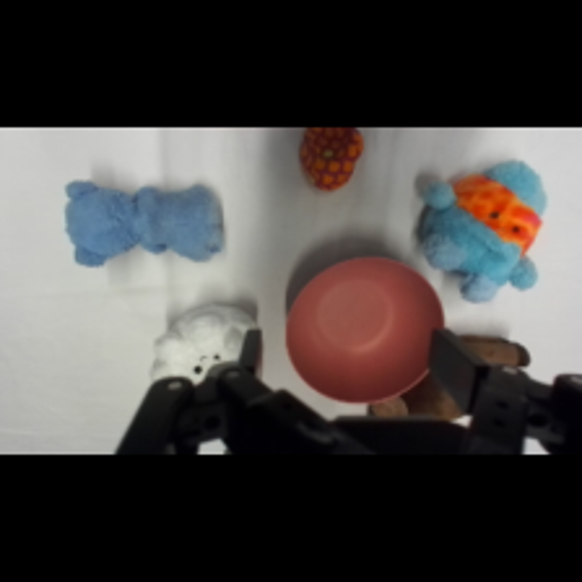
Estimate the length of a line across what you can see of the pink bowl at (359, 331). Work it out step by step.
Actual span ≈ 17.6 cm
Edges: (340, 398), (386, 260)
Apparent span = sqrt((386 - 340)^2 + (398 - 260)^2) = 145 px
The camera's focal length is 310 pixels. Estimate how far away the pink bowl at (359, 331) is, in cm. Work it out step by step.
Distance = focal length * actual span / apparent span = 310 * 17.6 / 145 = 37.6 cm
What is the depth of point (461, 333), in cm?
41.9
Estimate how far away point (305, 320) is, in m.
0.386
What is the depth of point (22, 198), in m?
0.363
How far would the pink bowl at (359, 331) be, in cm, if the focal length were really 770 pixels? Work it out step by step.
Distance = focal length * actual span / apparent span = 770 * 17.6 / 145 = 93.5 cm
